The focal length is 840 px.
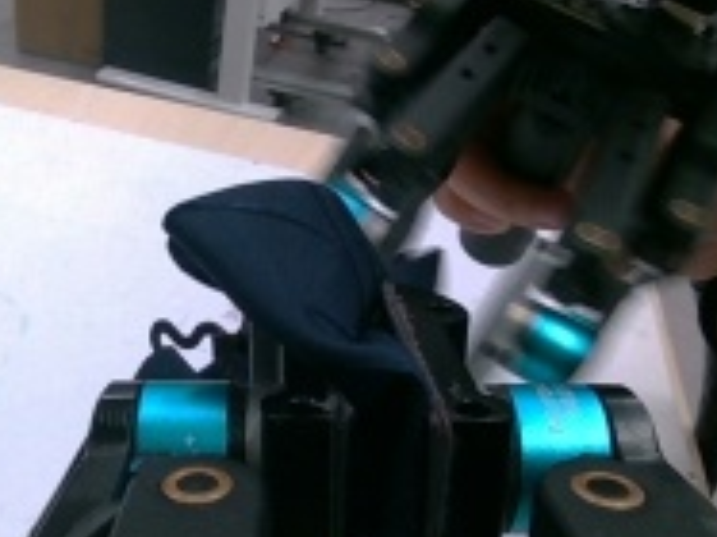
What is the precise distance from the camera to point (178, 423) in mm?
86

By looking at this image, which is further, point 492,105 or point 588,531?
point 492,105

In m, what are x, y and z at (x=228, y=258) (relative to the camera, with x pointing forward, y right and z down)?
(0.093, -0.015, -0.001)

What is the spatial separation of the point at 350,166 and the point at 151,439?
0.11 m

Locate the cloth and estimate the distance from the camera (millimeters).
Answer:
[281, 258], 97 millimeters

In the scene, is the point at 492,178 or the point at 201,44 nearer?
the point at 492,178

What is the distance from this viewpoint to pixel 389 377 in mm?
90

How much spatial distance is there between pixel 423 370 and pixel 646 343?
0.39m

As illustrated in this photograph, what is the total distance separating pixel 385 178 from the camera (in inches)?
7.28

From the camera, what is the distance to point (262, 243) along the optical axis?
9.7 centimetres

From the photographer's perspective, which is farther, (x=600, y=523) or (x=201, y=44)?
(x=201, y=44)

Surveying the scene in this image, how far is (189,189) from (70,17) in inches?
74.73

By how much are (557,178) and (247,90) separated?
1965 millimetres

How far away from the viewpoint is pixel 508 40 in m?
0.20

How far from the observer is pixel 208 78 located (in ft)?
7.04

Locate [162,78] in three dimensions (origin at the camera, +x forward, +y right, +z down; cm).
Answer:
(217.4, -51.7, -49.8)

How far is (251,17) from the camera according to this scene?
2015mm

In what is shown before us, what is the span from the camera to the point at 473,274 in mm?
478
